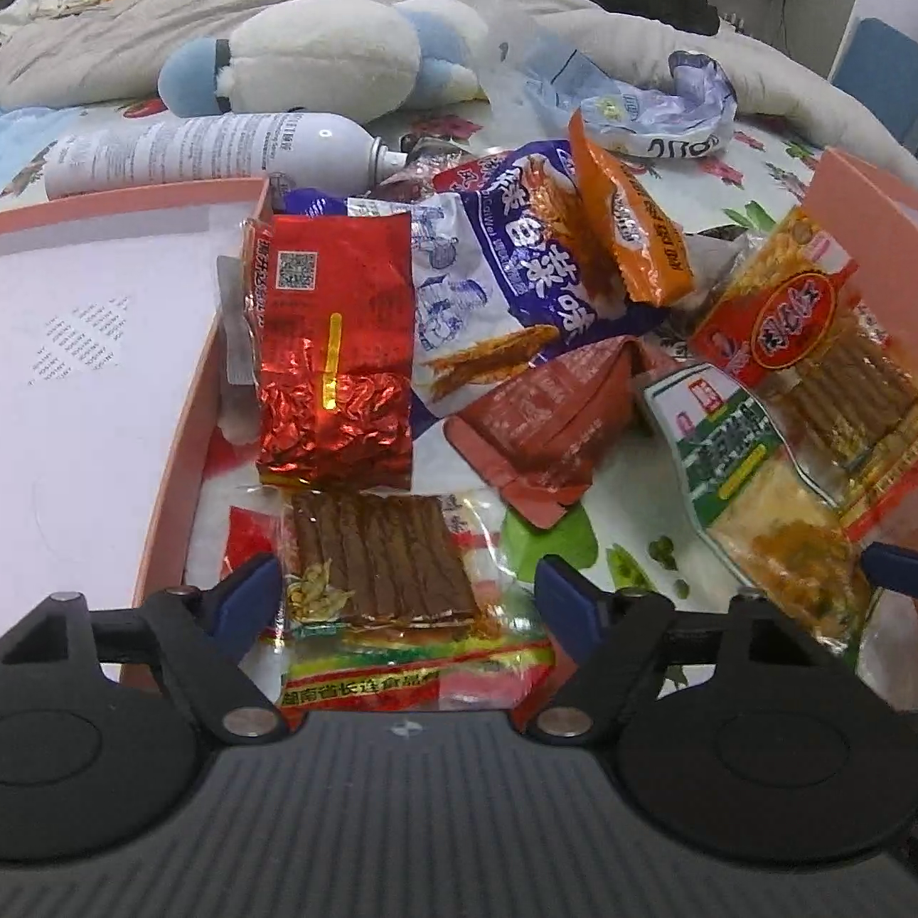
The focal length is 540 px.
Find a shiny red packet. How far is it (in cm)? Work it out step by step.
Location: (337, 335)
Endpoints: (260, 349), (412, 352)
Apparent size = sqrt((412 - 260)**2 + (352 - 349)**2) = 152 px
True size ~ 5.4 cm
Distance from the camera = focal length * true size / apparent size = 540 * 5.4 / 152 = 19.2 cm
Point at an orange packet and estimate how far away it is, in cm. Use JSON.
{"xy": [633, 229], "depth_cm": 20.2}
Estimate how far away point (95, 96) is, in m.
0.416
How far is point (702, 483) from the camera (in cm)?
17.1
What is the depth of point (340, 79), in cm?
27.6
